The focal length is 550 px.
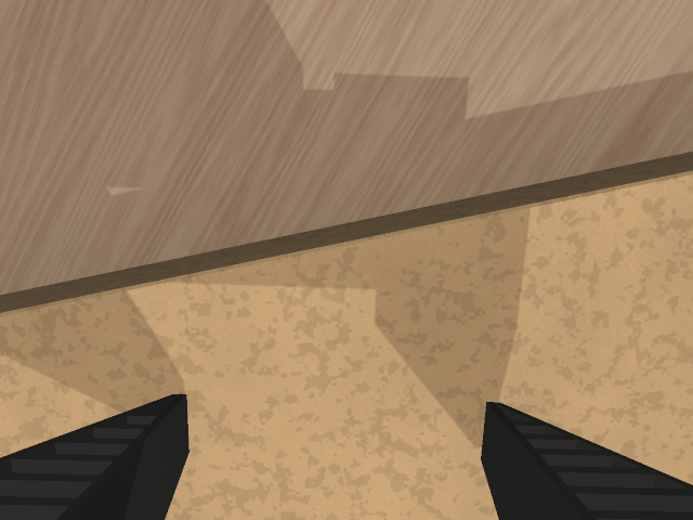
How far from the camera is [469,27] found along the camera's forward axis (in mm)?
150

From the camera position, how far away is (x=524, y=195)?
14.6 cm

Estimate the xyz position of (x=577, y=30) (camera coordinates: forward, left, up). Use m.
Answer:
(0.151, -0.064, 0.063)

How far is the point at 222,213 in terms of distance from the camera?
0.163 meters

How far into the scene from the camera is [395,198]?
162mm

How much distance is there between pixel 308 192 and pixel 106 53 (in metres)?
0.068

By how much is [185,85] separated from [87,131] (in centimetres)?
3.2

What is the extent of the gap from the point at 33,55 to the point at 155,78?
0.034m

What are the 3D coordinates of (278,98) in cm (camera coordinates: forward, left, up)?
(15.5, 1.9, 4.6)

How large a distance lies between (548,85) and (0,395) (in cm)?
17.3

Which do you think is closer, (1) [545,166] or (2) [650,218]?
(2) [650,218]

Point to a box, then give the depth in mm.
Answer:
(383, 348), 143 mm

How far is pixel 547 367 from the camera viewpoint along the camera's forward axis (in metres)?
0.144

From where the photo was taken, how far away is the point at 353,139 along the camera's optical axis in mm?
158

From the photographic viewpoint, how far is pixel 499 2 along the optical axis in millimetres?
149

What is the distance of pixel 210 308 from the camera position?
14.1 cm
